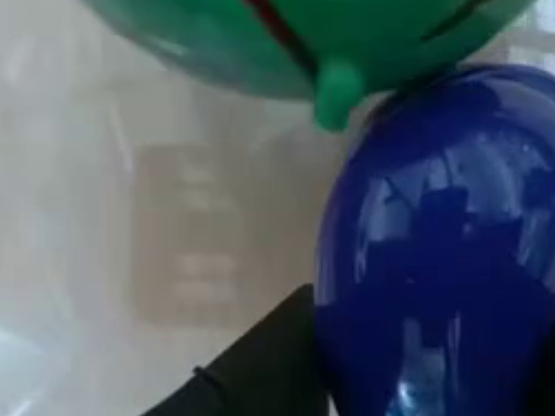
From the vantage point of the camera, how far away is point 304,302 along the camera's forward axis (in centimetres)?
9.5

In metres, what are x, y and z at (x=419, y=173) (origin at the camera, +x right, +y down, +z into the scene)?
(0.015, -0.004, 0.076)

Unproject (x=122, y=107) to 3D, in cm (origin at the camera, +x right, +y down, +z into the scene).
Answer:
(-2.4, -1.6, 11.7)

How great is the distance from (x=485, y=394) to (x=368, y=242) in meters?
0.022

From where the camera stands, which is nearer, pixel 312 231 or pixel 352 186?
pixel 352 186

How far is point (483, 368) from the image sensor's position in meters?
0.077

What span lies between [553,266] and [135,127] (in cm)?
7.0

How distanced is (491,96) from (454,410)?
0.035 metres

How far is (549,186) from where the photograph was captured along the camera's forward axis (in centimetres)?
7.5

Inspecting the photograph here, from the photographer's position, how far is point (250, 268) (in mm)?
119

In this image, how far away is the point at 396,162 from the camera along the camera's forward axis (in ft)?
0.253

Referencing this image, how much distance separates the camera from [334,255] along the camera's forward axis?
8.1 centimetres

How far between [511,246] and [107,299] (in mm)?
75

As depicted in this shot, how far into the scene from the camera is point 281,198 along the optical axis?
0.379 ft

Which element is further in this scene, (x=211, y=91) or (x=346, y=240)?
(x=211, y=91)

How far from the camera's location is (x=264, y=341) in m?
0.083

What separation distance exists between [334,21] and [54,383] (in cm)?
9.3

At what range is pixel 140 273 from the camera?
0.123 m

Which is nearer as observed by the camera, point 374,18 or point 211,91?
point 374,18

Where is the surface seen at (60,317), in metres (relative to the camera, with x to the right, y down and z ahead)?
(-0.037, 0.019, 0.127)

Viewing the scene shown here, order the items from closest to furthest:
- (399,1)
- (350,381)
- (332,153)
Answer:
(399,1), (350,381), (332,153)

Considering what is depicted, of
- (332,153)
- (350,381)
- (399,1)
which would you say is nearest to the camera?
(399,1)

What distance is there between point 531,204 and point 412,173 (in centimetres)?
1.3
